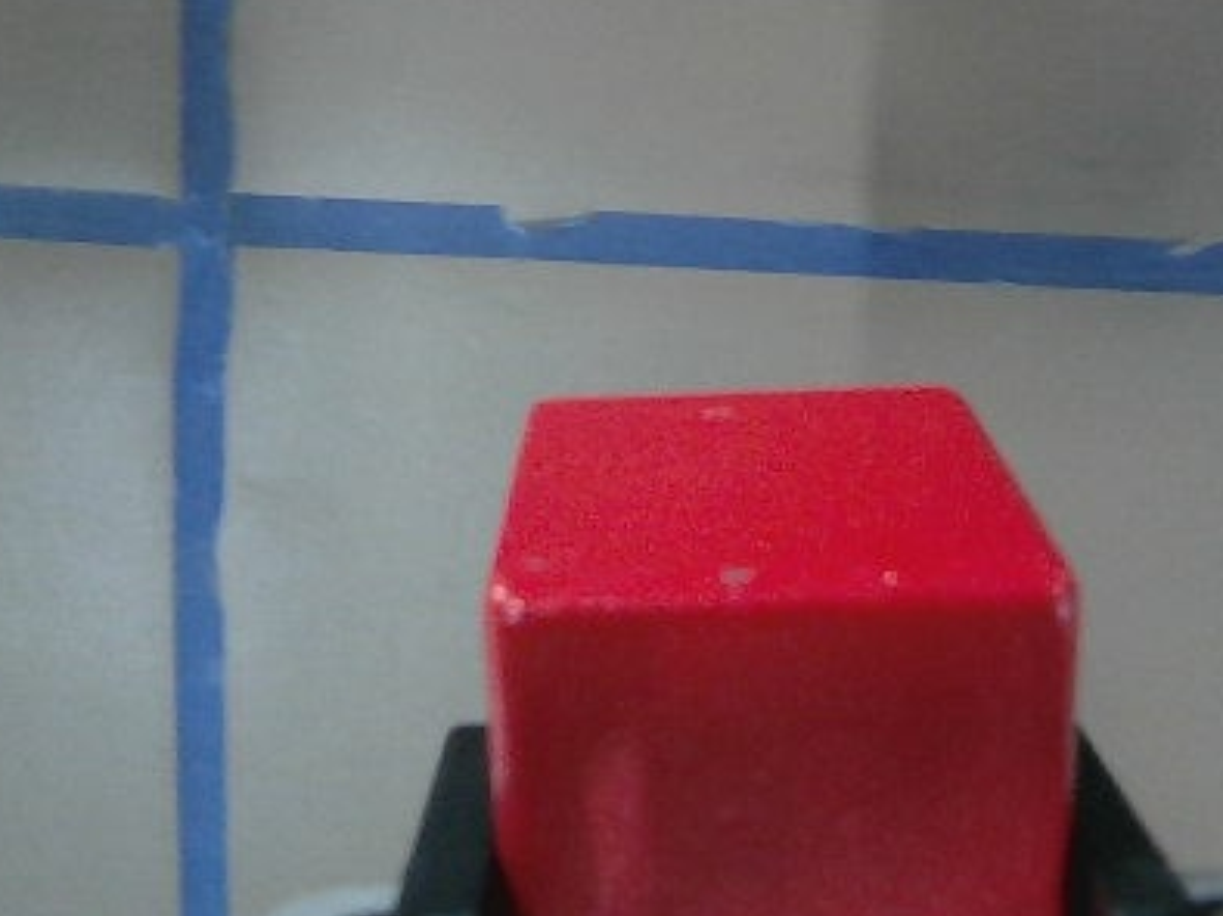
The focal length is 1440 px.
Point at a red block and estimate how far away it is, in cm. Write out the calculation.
Location: (783, 613)
Edges: (495, 706), (1069, 706)
Size in pixels = 1069 - 495 = 574 px
Physical size ~ 4.9 cm
Depth = focal length * physical size / size in pixels = 1440 * 4.9 / 574 = 12.3 cm
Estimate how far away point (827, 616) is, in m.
0.121
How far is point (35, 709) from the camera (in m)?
0.289
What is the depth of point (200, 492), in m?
0.278
